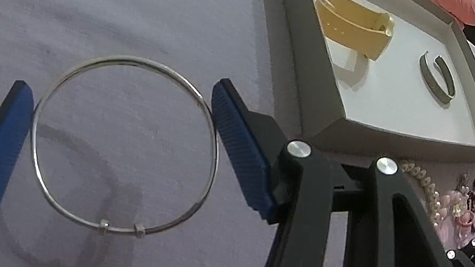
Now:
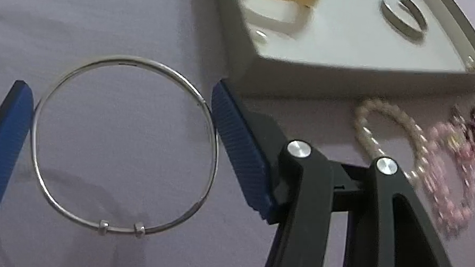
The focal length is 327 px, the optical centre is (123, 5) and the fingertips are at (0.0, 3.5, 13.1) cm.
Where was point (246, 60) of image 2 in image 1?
[329, 118]
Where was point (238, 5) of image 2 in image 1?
[328, 57]
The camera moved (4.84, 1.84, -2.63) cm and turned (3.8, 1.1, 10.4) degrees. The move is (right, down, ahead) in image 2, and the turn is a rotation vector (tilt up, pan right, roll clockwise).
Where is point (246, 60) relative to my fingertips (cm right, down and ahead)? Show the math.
Match in image 1: (329, 118)
Lens distortion: too large to triangulate
Depth by eye ≈ 16.3 cm
Right of the camera ≈ 6.5 cm
Down from the camera ≈ 2.9 cm
From the fingertips = (right, down, depth) - fingertips = (6.5, 2.9, 16.3) - (0.0, 3.5, 13.1) = (6.5, -0.6, 3.2) cm
Would the fingertips close on that exact spot? no
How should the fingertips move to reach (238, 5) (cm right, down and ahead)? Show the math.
Match in image 1: (328, 57)
Lens distortion: too large to triangulate
Depth by eye ≈ 18.7 cm
Right of the camera ≈ 6.8 cm
Down from the camera ≈ 0.0 cm
From the fingertips = (right, down, depth) - fingertips = (6.8, 0.0, 18.7) - (0.0, 3.5, 13.1) = (6.8, -3.5, 5.6) cm
Would the fingertips close on that exact spot? no
